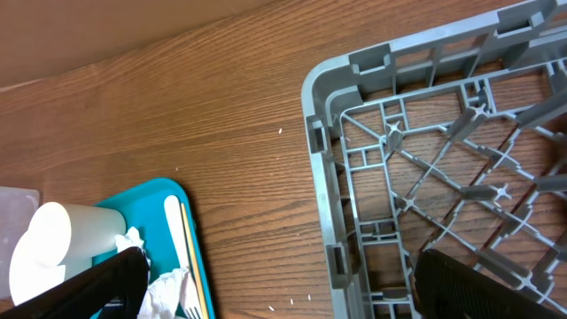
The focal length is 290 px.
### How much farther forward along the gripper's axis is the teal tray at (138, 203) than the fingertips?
around 0.262 m

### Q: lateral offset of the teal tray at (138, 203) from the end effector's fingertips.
0.199 m to the left

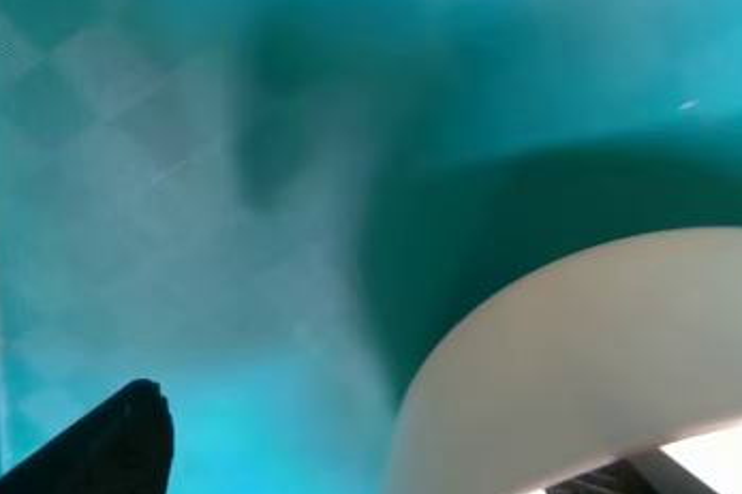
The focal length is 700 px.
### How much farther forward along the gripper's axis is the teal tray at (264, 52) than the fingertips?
around 0.026 m

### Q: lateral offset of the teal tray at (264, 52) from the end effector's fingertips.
0.013 m to the left

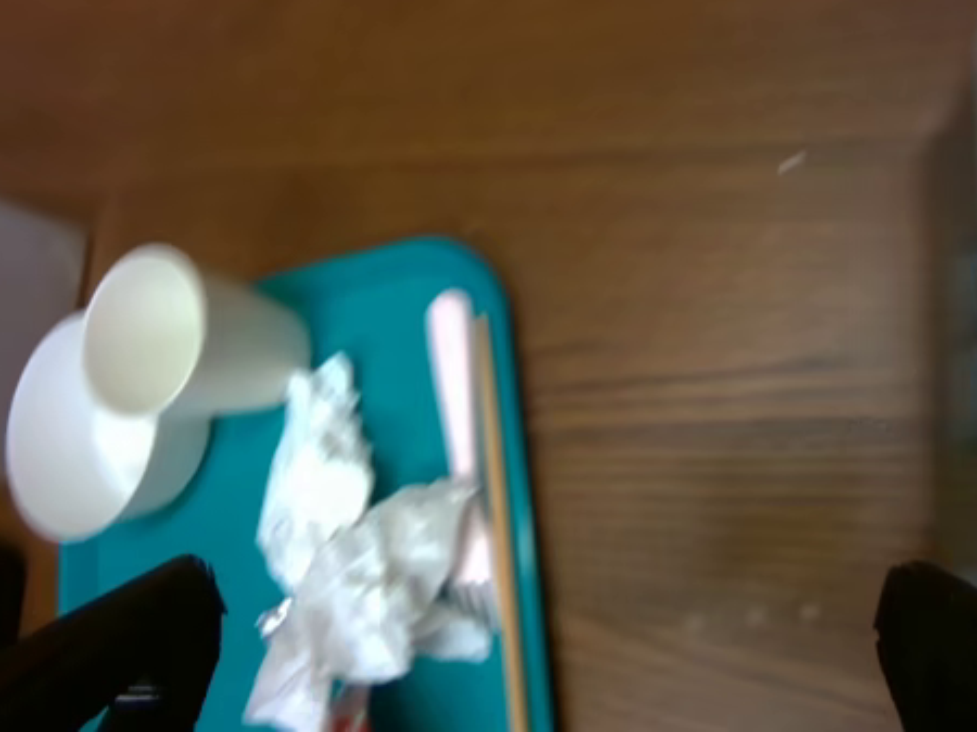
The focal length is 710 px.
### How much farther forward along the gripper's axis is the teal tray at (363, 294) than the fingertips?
around 0.274 m

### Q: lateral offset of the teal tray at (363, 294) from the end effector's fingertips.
0.099 m to the left

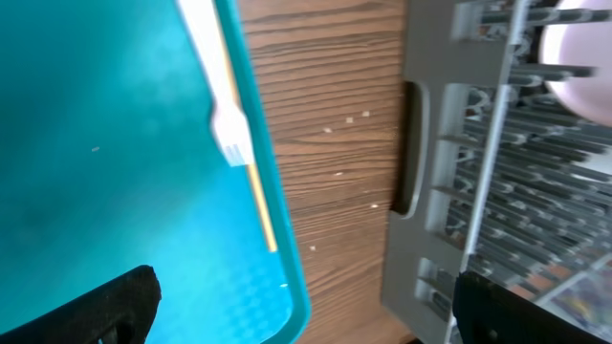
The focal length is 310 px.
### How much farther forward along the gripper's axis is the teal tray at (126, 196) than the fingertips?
around 0.126 m

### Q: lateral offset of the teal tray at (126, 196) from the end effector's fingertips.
0.133 m to the left

